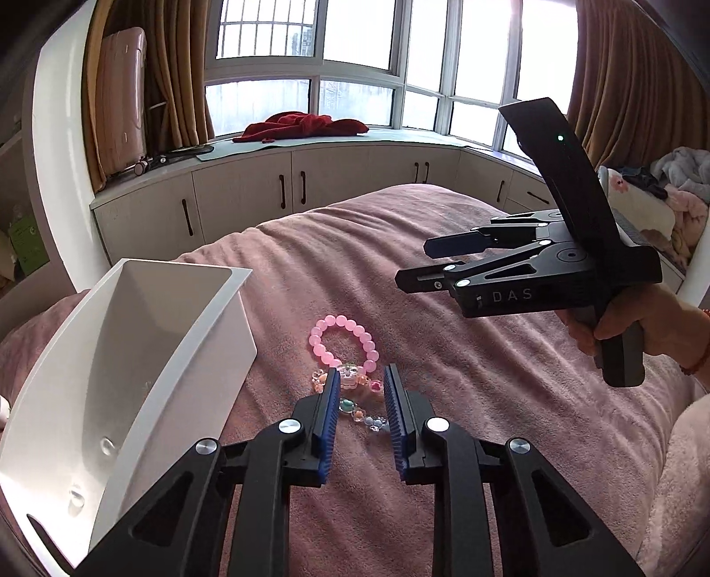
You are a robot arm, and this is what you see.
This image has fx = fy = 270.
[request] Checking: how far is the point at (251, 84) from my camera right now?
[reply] 39.4 in
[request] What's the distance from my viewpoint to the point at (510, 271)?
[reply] 4.9 in
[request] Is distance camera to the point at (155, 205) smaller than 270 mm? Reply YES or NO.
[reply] NO
